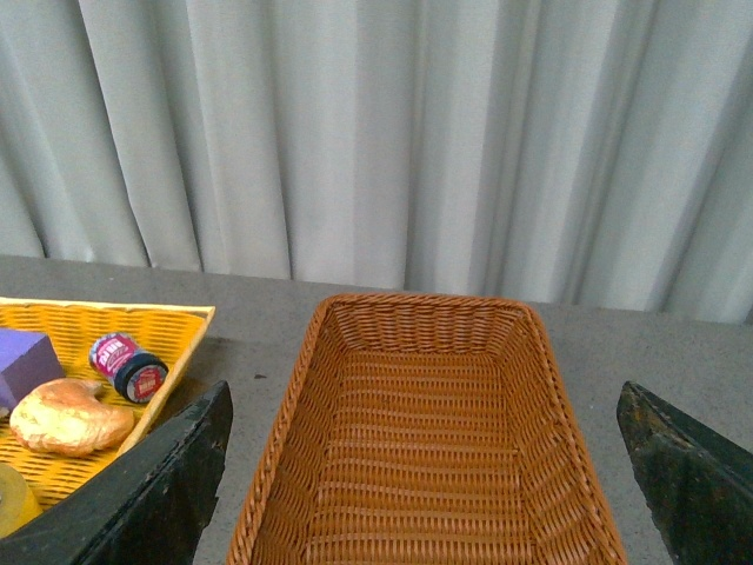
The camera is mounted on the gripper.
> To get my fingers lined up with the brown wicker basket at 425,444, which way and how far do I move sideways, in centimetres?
Right 3.5 cm
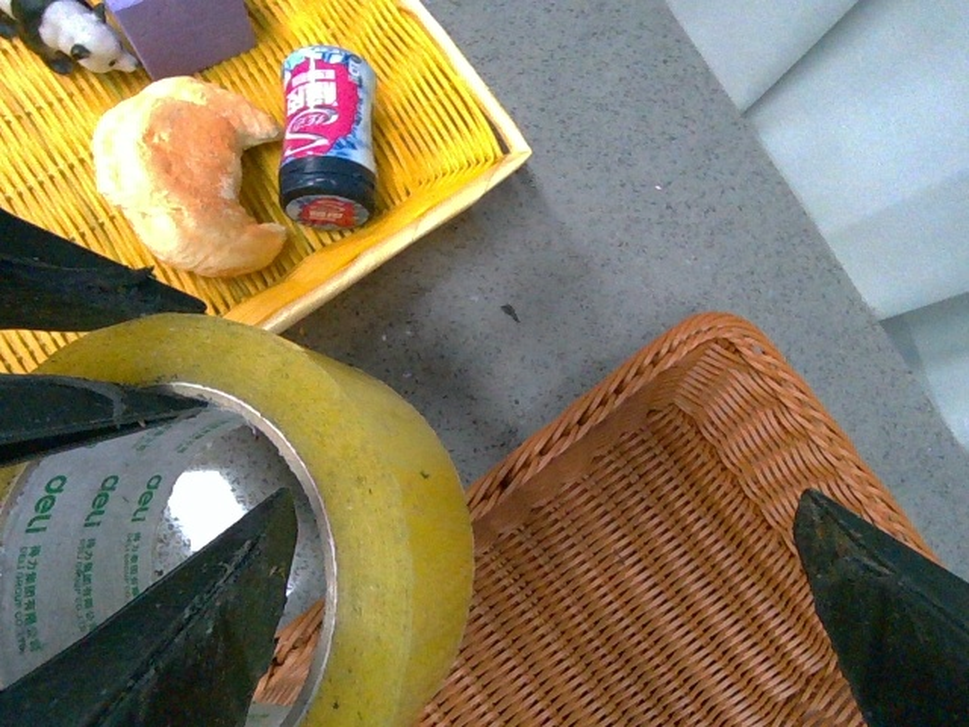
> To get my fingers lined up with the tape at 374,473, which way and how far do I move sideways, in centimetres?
Left 2.8 cm
